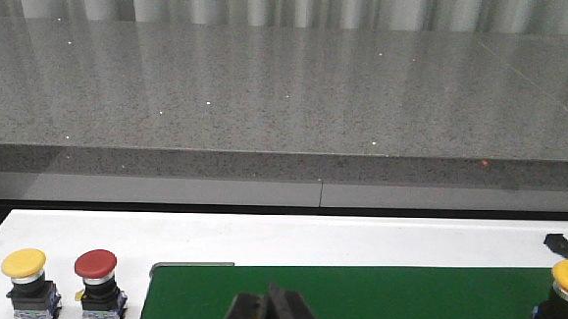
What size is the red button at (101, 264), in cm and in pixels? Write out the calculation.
Actual size ~ 3.7 cm
Edges: (75, 264), (116, 264)
Size in pixels = 116 - 75 = 41 px
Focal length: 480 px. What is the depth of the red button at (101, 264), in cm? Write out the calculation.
Distance from the camera = focal length * actual size / size in pixels = 480 * 3.7 / 41 = 43.3 cm
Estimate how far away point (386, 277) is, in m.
0.451
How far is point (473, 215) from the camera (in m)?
0.654
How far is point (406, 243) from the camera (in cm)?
60.3
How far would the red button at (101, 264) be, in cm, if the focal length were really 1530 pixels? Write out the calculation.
Distance from the camera = focal length * actual size / size in pixels = 1530 * 3.7 / 41 = 138.1 cm
